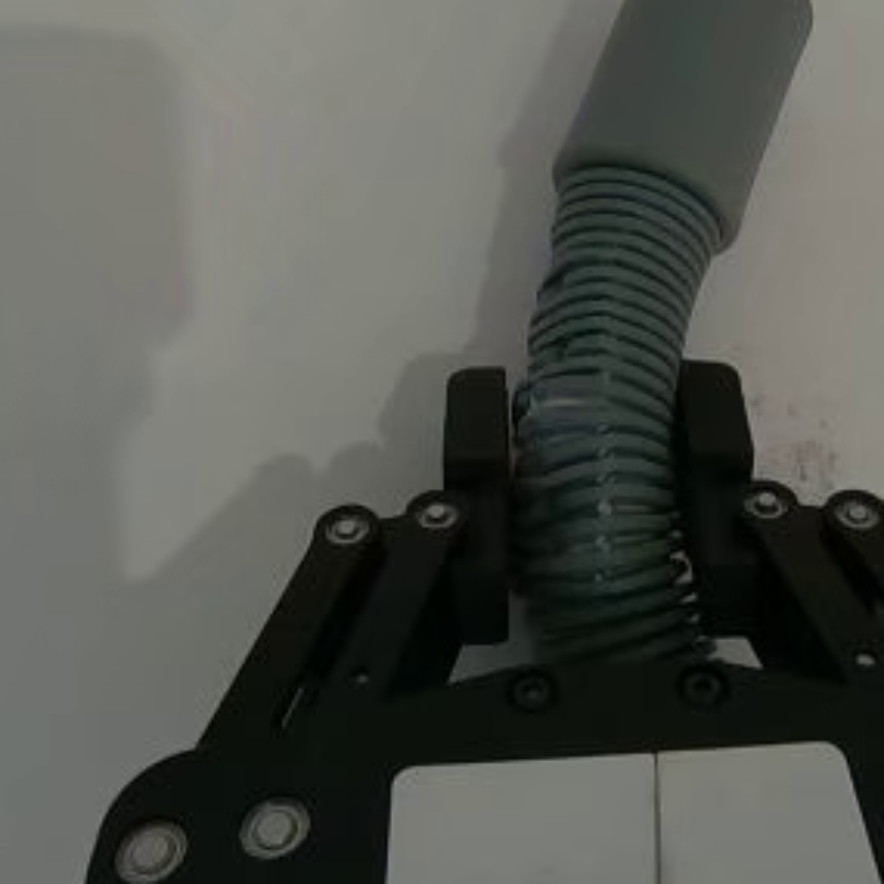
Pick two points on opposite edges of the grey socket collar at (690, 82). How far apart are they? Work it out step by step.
Physical size ≈ 2.6 cm
Endpoints: (606, 47), (778, 119)
Size in pixels = √((778 - 606)² + (119 - 47)²) = 186 px
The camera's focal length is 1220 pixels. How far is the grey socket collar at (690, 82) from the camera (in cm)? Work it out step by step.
Depth = focal length × physical size / size in pixels = 1220 × 2.6 / 186 = 17.1 cm
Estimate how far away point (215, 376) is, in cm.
15.5
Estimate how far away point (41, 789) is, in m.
0.139
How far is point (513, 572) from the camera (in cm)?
15.5
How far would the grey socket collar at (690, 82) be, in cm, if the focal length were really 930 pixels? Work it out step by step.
Depth = focal length × physical size / size in pixels = 930 × 2.6 / 186 = 13.0 cm
